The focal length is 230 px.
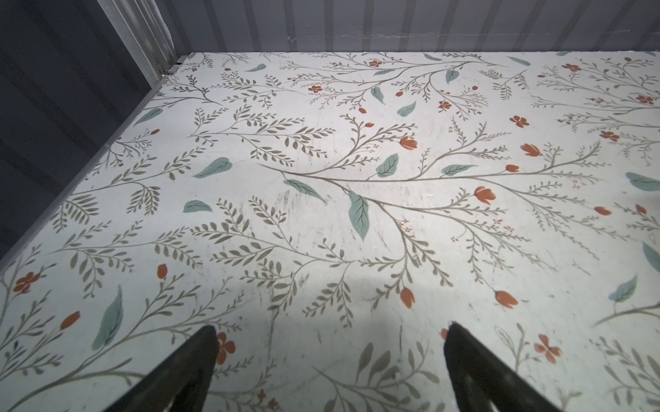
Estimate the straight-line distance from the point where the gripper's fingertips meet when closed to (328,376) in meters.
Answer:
0.036

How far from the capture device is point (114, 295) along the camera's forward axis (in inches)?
5.51

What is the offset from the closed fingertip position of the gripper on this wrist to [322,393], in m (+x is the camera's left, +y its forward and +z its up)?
(0.003, 0.017, -0.035)

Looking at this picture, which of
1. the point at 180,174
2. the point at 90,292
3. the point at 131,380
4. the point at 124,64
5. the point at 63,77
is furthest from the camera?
the point at 124,64

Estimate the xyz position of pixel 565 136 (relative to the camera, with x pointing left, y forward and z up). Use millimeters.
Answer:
(-215, 210, 59)

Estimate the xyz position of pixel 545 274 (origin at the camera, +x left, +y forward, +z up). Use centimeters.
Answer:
(-13.2, 14.1, -4.0)

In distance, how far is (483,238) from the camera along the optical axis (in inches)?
6.12

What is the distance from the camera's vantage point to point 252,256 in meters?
0.152

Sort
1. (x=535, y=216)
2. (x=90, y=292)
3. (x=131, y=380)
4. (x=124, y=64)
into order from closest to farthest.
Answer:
1. (x=131, y=380)
2. (x=90, y=292)
3. (x=535, y=216)
4. (x=124, y=64)

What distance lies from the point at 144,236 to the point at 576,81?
1.477ft

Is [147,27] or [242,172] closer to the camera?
[242,172]

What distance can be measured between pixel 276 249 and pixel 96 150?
303mm

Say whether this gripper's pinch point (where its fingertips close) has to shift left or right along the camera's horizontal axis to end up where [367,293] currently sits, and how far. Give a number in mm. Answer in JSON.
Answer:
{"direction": "right", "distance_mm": 22}

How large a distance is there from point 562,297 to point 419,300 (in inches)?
3.26

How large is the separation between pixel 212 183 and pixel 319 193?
0.287 feet

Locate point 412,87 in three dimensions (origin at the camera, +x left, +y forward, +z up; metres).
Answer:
(-0.095, 0.263, 0.127)

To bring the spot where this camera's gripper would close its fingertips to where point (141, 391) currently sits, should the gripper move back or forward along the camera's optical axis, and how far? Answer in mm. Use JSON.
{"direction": "back", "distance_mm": 32}

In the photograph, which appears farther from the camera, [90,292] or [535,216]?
[535,216]

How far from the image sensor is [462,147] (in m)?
0.205

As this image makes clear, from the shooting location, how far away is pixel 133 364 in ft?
0.394

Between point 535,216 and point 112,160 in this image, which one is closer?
point 535,216

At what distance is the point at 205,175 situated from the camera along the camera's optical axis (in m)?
0.193

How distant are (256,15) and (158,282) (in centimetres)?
35.6

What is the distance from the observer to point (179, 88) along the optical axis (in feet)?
0.895

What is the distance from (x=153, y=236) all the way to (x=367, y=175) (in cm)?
16.3

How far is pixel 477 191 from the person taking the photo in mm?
178

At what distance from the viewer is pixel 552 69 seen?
27.8 centimetres
